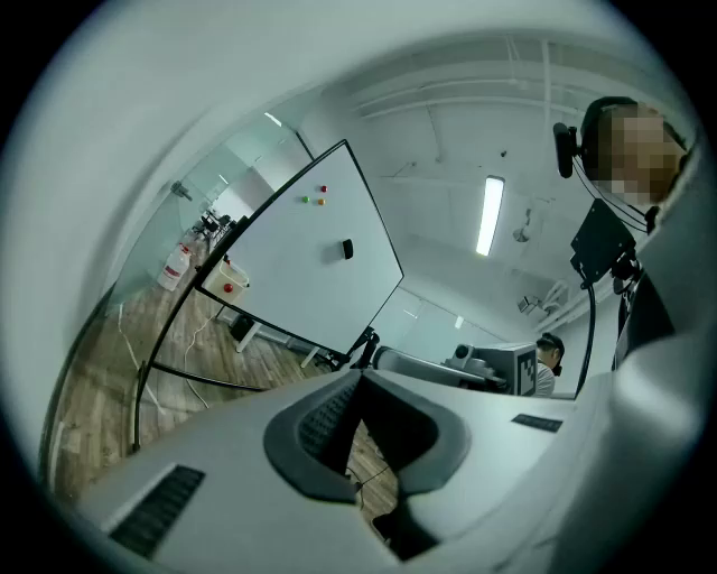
If I drew a straight line from the spot at pixel (219,279) to the ceiling light located at (490,212), how long would it be?
Answer:
2.35 m.
nearer the camera? the ceiling light located at (490,212) or the spot at pixel (360,147)
Answer:
The ceiling light located at (490,212).
What distance is the spot at pixel (219,279) from the camera at?
Answer:
0.46 m.
The spot at pixel (411,234) or the spot at pixel (286,373), which one's closer?
Answer:
The spot at pixel (286,373).
which of the spot at pixel (223,327) and the spot at pixel (480,191) does the camera see from farther away
Answer:
The spot at pixel (480,191).
